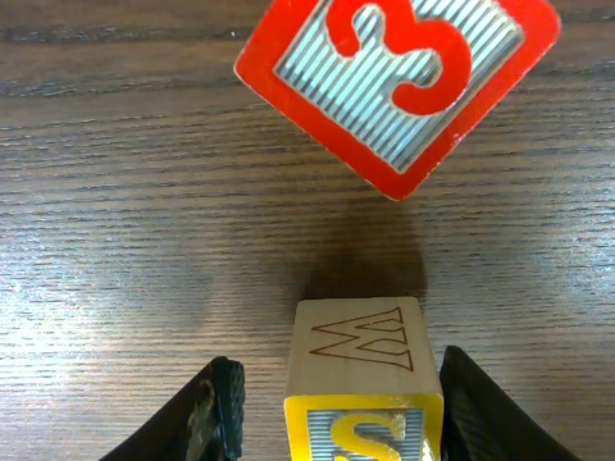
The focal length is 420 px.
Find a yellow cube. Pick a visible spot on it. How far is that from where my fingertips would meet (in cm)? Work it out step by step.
Where the fingertips would meet: at (322, 378), depth ≈ 9.5 cm
Yellow cube: at (364, 391), depth ≈ 7.8 cm
Ahead = object depth - fingertip depth = 7.8 - 9.5 = -1.7 cm
Right of the fingertips ≈ 0.8 cm
Down from the fingertips ≈ -0.4 cm
Straight-line distance = √(ahead² + right² + down²) = √((-1.7)² + 0.8² + (-0.4)²) = 1.9 cm
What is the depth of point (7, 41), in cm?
8.1
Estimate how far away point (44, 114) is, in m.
0.087
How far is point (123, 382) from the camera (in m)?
0.119
